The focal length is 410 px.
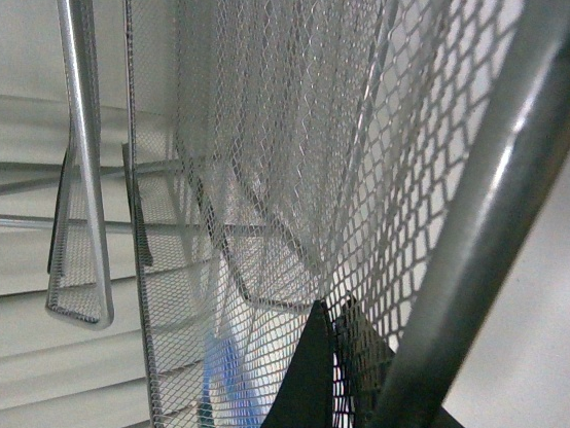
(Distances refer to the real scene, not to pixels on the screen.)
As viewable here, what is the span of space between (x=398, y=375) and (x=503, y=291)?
13.4 centimetres

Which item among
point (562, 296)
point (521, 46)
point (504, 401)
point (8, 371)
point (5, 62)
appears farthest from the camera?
point (8, 371)

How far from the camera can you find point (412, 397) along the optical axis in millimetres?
64

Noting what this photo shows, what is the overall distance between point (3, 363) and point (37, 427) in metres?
0.146

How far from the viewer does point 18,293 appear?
0.525 metres

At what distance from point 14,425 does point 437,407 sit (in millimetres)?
749

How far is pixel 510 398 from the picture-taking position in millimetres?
174

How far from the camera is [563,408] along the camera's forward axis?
0.508 ft

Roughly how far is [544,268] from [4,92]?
1.573ft

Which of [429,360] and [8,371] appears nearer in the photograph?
[429,360]

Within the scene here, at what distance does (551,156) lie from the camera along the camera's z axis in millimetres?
55

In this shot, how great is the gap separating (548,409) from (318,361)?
0.139 metres

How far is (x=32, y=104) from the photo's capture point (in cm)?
42.3

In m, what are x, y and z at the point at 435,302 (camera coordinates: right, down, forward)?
(0.023, 0.013, 0.061)

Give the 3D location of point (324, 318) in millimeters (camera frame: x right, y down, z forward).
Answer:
(9, 23, 88)

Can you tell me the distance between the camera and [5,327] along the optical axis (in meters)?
0.533

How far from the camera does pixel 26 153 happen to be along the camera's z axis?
43.3 cm

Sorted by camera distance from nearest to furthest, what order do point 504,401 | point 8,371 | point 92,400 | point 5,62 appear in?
1. point 504,401
2. point 5,62
3. point 8,371
4. point 92,400

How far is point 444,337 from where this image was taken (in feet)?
0.198

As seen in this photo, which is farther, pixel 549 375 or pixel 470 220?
pixel 549 375

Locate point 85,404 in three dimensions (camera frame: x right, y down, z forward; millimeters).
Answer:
(-324, 311, 657)

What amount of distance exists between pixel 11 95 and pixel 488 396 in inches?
18.91

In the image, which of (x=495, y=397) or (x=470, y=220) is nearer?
(x=470, y=220)
